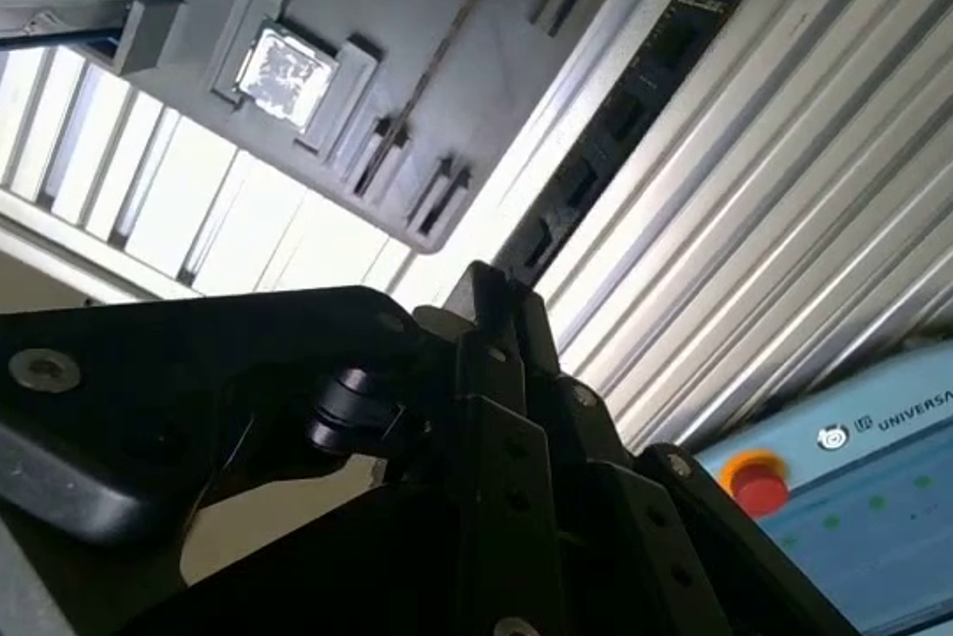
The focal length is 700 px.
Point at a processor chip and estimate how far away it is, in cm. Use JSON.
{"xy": [288, 74], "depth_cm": 31.1}
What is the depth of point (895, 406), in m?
0.376
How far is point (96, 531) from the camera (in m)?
0.066
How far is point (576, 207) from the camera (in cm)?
14.8
